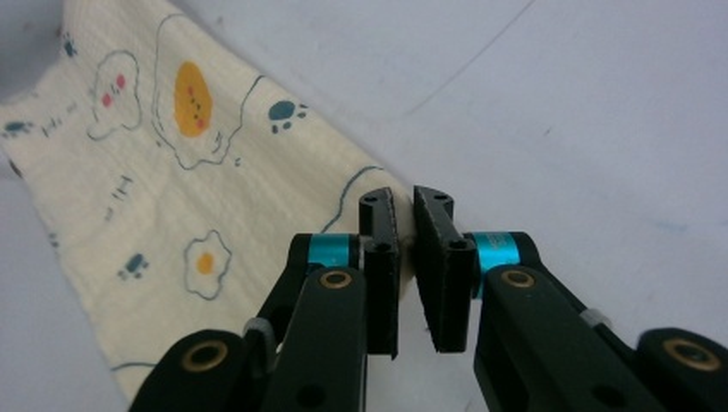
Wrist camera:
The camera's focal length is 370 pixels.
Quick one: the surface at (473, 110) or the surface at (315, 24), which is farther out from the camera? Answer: the surface at (315, 24)
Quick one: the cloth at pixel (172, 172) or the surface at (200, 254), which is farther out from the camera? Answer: the cloth at pixel (172, 172)
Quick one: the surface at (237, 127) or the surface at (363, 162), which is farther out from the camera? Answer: the surface at (237, 127)
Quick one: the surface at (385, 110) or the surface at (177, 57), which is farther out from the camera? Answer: the surface at (177, 57)
